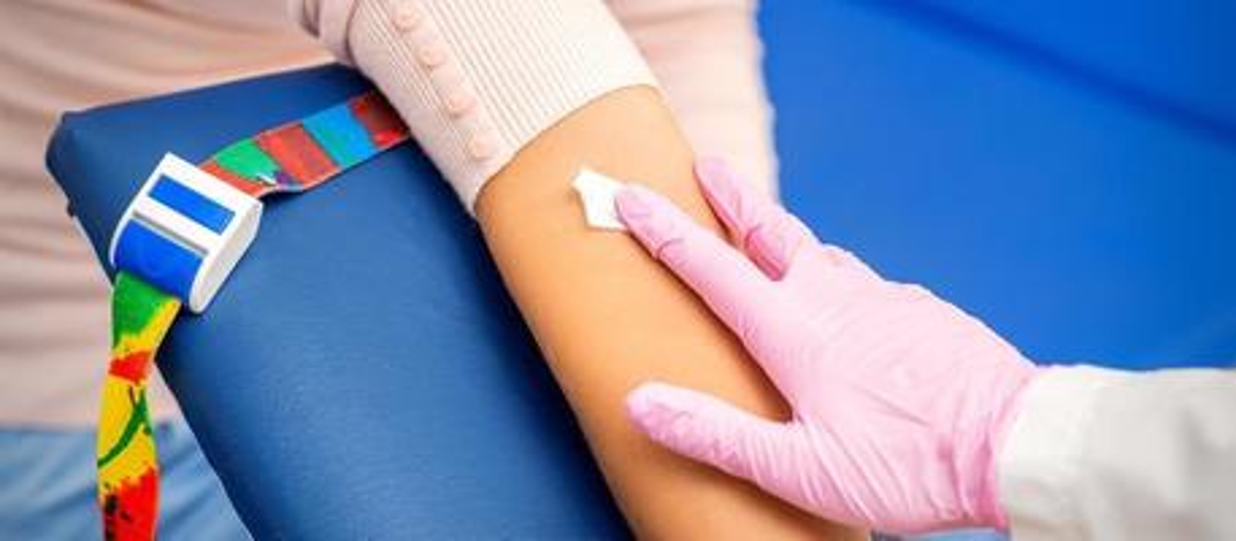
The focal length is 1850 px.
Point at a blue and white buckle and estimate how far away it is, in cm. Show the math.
Pixel: (185, 231)
Edges: (117, 269), (244, 193)
Span in the image = sqrt((244 - 117)**2 + (269 - 193)**2) = 148 px
Real span ~ 4.9 cm
Distance from the camera = focal length * real span / span in the image = 1850 * 4.9 / 148 = 61.2 cm
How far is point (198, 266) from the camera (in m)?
0.60
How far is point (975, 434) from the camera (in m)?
0.58
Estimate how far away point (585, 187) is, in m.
0.65
